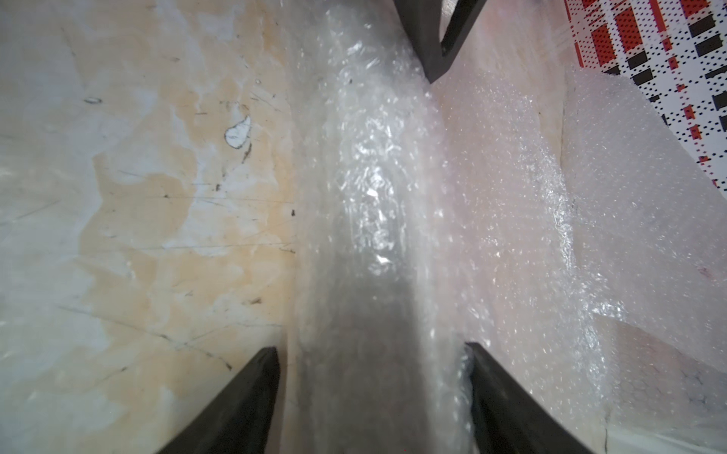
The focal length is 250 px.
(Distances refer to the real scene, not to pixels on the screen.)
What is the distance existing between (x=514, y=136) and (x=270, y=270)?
28.1cm

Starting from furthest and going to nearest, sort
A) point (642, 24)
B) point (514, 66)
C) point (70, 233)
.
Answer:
point (642, 24)
point (514, 66)
point (70, 233)

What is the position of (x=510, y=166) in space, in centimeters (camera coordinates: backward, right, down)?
(-25.6, 14.7, -5.4)

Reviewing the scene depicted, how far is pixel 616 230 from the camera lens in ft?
0.889

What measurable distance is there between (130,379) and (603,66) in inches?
28.50

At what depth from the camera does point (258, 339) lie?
0.351 feet

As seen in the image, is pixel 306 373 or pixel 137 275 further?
pixel 306 373

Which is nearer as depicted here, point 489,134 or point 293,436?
point 293,436

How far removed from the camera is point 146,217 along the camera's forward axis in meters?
0.095

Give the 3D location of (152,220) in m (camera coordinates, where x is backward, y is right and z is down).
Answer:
(-0.096, -0.080, -0.001)

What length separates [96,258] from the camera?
3.37 inches

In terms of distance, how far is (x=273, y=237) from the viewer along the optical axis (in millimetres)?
118

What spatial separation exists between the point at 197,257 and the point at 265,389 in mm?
54

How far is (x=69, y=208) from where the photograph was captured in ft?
0.277

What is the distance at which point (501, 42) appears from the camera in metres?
0.310

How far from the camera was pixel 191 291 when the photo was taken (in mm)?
98

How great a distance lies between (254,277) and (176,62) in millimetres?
94

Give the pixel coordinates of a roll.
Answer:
(373,197)
